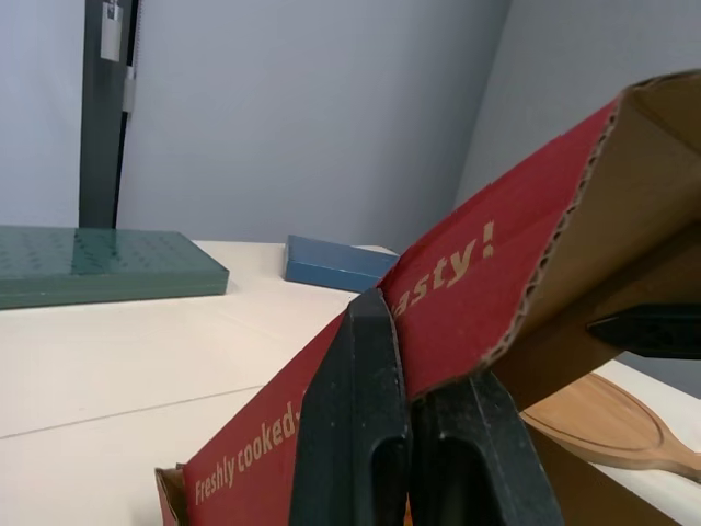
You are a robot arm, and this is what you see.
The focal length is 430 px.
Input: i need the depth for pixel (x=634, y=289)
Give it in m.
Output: 0.176 m.
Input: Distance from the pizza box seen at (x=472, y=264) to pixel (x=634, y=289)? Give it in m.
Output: 0.145 m.
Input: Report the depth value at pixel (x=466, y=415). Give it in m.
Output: 0.061 m.
